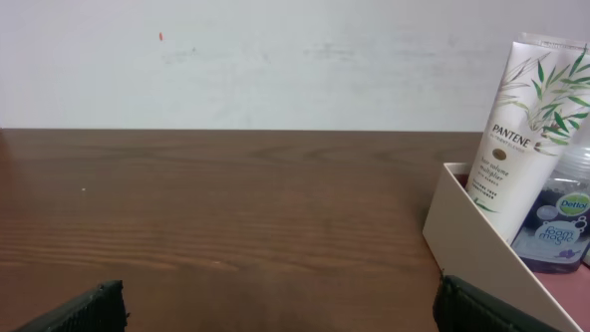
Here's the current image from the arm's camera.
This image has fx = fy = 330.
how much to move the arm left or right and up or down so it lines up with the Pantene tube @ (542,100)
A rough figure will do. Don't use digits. Right nineteen centimetres and up two centimetres
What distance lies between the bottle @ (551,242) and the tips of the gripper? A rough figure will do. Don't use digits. Thirty-two centimetres
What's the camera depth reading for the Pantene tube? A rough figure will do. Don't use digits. Twenty-three centimetres
